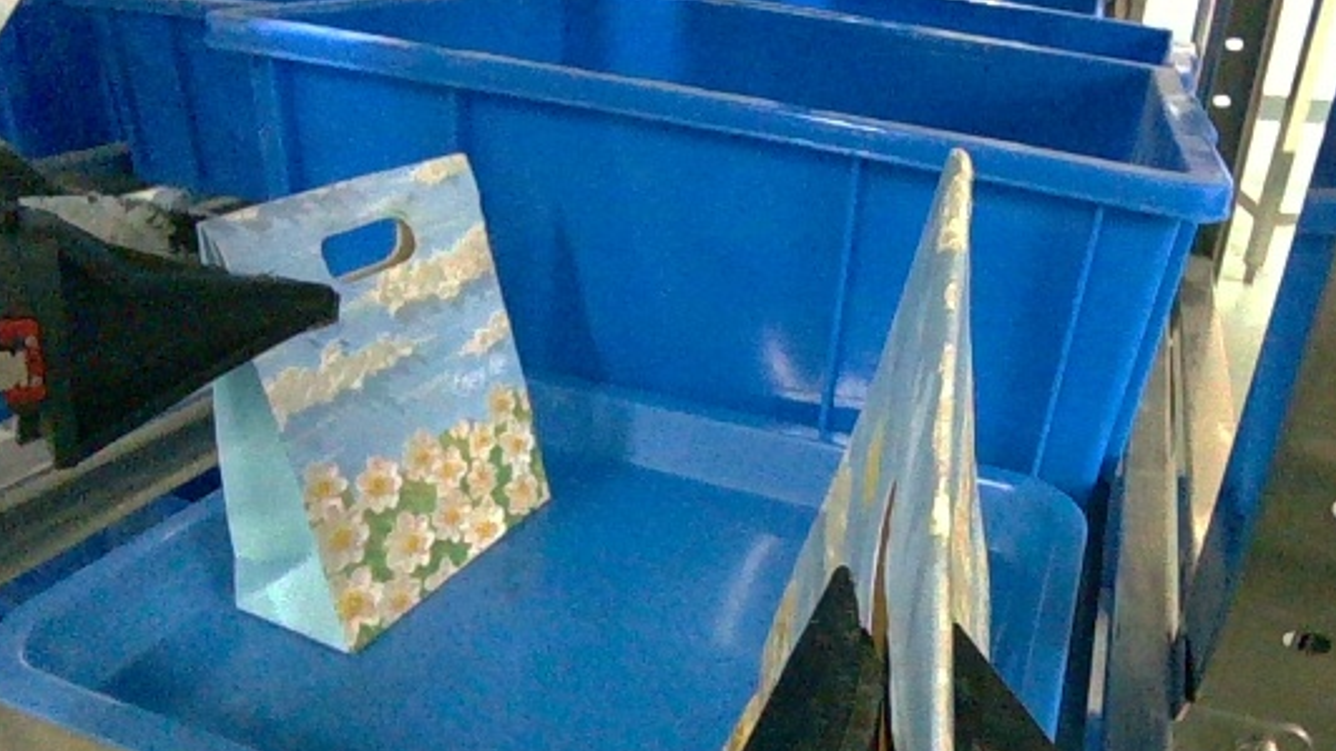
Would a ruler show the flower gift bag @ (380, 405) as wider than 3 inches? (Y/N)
Y
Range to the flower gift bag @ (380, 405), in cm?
About 35.9 centimeters.
